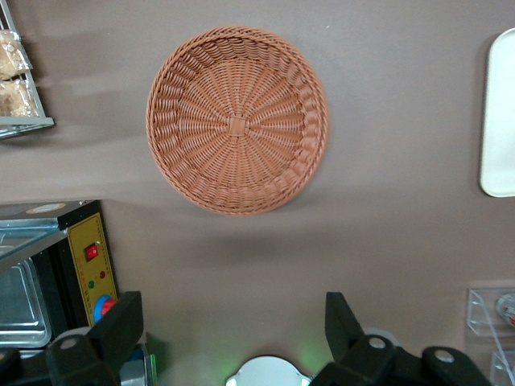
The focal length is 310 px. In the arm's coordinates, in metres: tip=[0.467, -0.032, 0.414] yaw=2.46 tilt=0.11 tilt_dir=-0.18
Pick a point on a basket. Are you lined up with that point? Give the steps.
Basket: at (237, 121)
Going straight down, the gripper lands at: (272, 177)
Gap right in the picture ≈ -0.059 m
Gap up in the picture ≈ 0.098 m
Picture right, in the arm's axes = (cos(yaw), sin(yaw)) = (cos(2.46), sin(2.46)) = (-0.777, 0.630)
Picture up, in the arm's axes = (-sin(yaw), cos(yaw)) = (-0.630, -0.777)
Move = gap right × picture right + gap up × picture up = -0.059 × (-0.777, 0.630) + 0.098 × (-0.630, -0.777) = (-0.016, -0.113) m
New position = tip + move = (0.467, -0.032) + (-0.016, -0.113) = (0.451, -0.145) m
Distance to move = √((-0.016)² + (-0.113)²) = 0.114 m
Lined up (within 0.02 m)? 0.114 ≥ 0.02, so no
